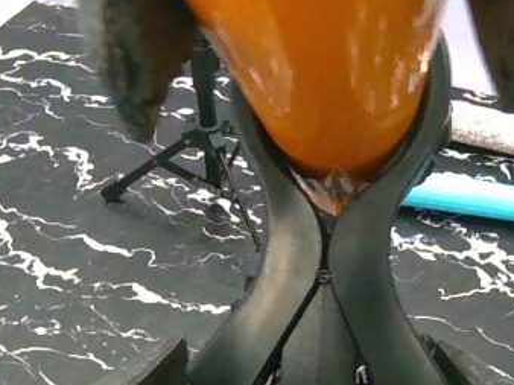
To reach the small tripod seen at (207, 136), the hand has to go left.
Seen from the camera, the small tripod seen at (207, 136) lies at a depth of 19.4 inches.
